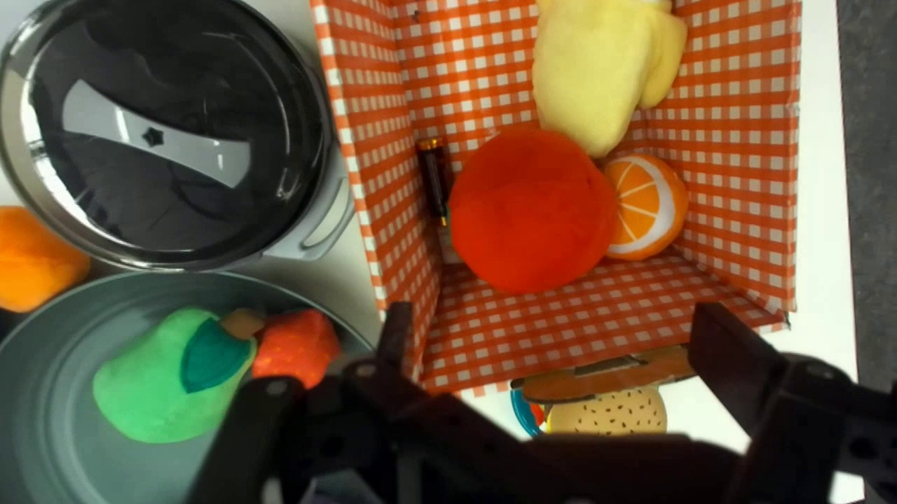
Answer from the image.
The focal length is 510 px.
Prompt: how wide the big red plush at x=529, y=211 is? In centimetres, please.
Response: 7.7 centimetres or so.

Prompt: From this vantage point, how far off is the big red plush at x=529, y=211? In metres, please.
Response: Around 0.227 metres.

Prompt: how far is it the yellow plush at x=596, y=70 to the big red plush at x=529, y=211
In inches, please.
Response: Best guess: 2.9 inches.

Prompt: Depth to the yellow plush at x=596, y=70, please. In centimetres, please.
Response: Approximately 23.6 centimetres.

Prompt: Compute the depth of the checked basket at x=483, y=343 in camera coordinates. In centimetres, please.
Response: The checked basket at x=483, y=343 sits about 25.2 centimetres away.

